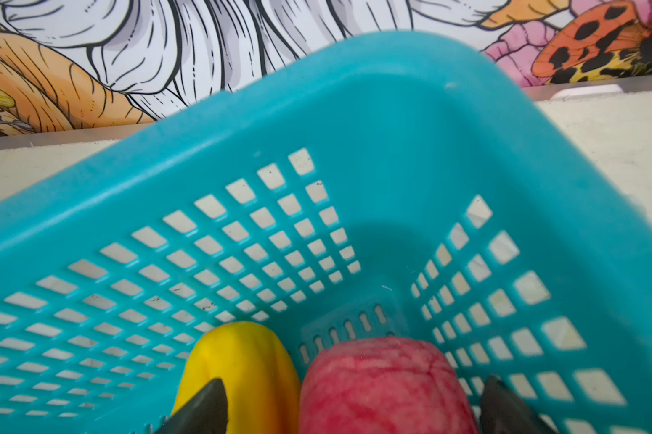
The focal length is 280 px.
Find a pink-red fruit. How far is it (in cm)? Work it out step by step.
Location: (388, 401)
Endpoints: (300, 402), (468, 402)
Span in pixels = 468 - 300 = 168 px
Real span ≈ 5.5 cm
Distance from the camera = focal length · real span / span in pixels = 280 · 5.5 / 168 = 9.2 cm
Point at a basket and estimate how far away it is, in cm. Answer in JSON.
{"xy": [394, 96], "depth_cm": 7.7}
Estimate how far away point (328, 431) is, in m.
0.09
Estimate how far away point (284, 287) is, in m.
0.13
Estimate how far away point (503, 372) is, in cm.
8.8
